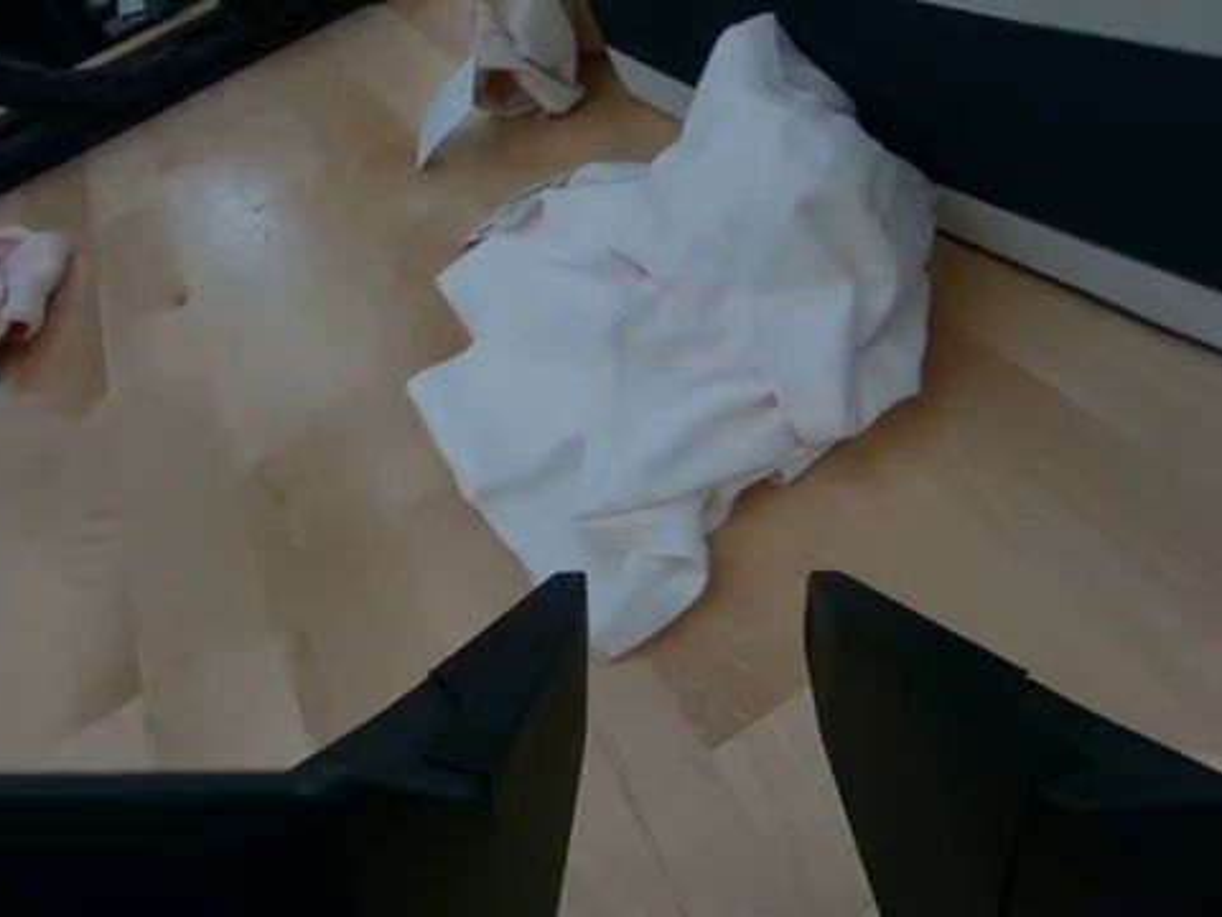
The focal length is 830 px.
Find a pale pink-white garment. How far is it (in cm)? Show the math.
Location: (675, 360)
Edges: (480, 514), (878, 141)
Span in the image = sqrt((878 - 480)**2 + (514 - 141)**2) = 545 px
Physical span ~ 14.4 cm
Depth = focal length * physical span / span in the image = 830 * 14.4 / 545 = 21.9 cm
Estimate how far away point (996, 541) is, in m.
0.199
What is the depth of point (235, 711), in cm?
22.6
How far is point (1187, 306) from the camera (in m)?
0.207
